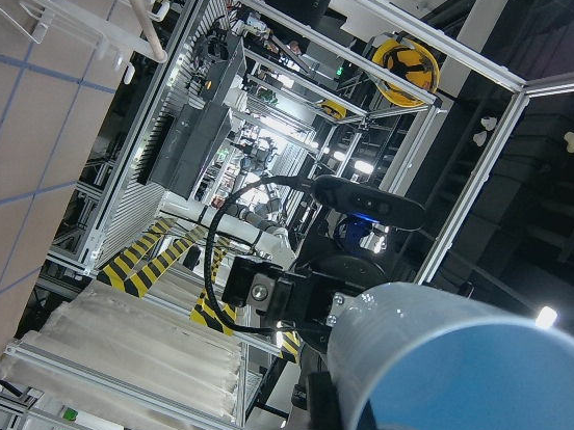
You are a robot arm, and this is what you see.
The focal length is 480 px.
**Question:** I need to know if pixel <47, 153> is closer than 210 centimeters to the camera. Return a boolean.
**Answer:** True

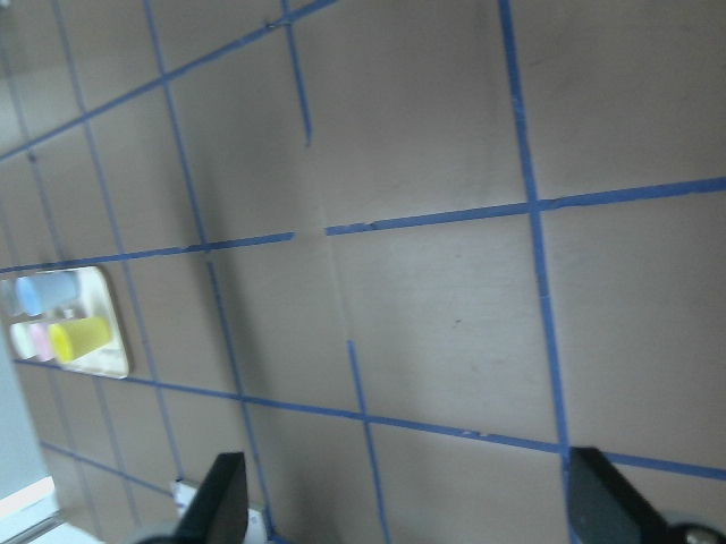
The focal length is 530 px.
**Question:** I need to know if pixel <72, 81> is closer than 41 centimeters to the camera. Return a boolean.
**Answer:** False

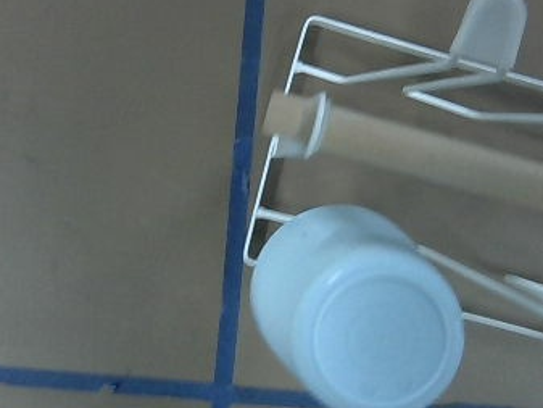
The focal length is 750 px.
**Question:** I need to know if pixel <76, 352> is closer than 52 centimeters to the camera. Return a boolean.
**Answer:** True

